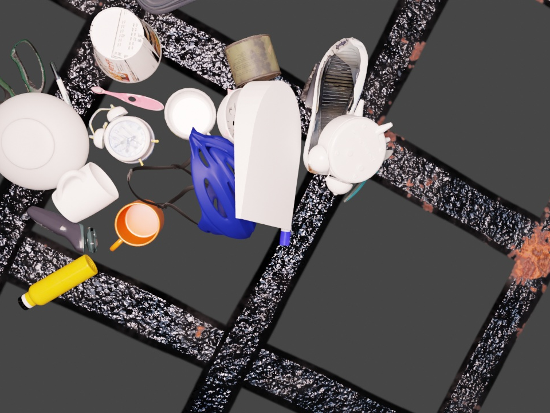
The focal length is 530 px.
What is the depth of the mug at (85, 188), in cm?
94.3
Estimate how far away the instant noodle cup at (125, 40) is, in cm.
92.7
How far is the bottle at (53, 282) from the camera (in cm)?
98.1
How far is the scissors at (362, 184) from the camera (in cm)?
106.5
